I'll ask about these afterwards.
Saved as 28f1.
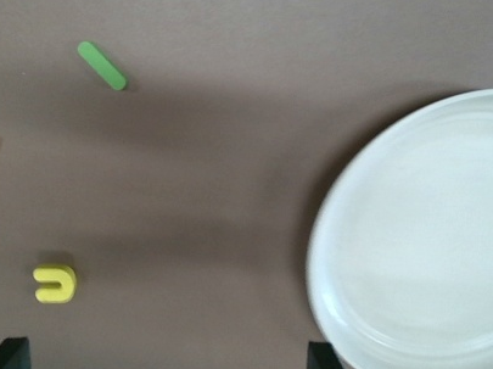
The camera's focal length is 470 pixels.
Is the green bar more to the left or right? left
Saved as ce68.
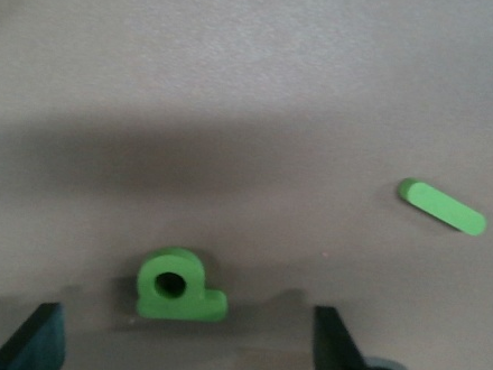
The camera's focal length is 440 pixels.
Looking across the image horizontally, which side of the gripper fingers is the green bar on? right
